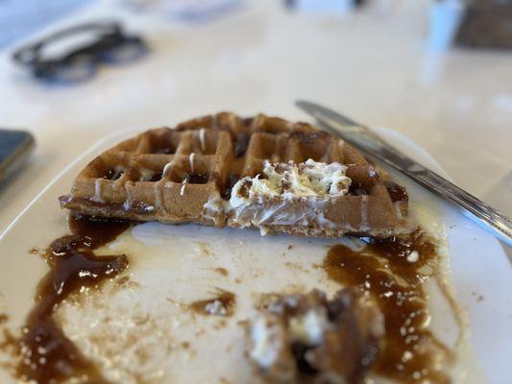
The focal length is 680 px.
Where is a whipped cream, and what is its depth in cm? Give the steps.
Location: (283, 192)
Opposite edges: (210, 207), (351, 180)
Apparent size = √((351 − 210)² + (207 − 180)²) = 144 px
Actual size ≈ 7.7 cm
Distance from the camera = focal length × actual size ÷ apparent size = 680 × 7.7 ÷ 144 = 36.4 cm
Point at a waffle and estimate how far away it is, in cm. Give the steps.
Location: (227, 161)
Opposite edges: (83, 170), (405, 193)
Apparent size = √((405 − 83)² + (193 − 170)²) = 323 px
Actual size ≈ 18.2 cm
Distance from the camera = focal length × actual size ÷ apparent size = 680 × 18.2 ÷ 323 = 38.3 cm
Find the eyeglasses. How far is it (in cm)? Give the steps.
Location: (80, 52)
Opposite edges: (14, 60), (143, 40)
Apparent size = √((143 − 14)² + (60 − 40)²) = 131 px
Actual size ≈ 11.5 cm
Distance from the camera = focal length × actual size ÷ apparent size = 680 × 11.5 ÷ 131 = 59.7 cm
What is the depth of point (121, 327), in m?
0.326
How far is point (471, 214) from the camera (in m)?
0.364
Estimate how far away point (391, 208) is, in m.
0.360
